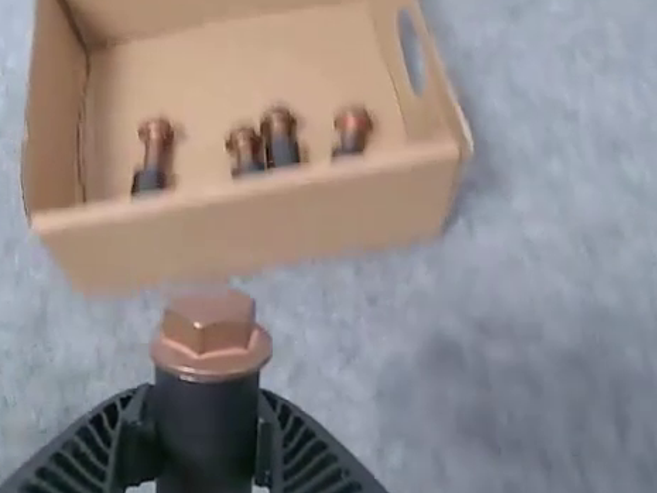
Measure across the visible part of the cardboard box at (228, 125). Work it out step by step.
Real span ≈ 20.5 cm
Opposite edges: (26, 125), (466, 125)
Apparent span = 466 − 26 = 440 px
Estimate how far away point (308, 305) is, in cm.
31.4
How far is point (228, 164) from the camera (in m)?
0.357
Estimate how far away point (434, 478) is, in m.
0.271
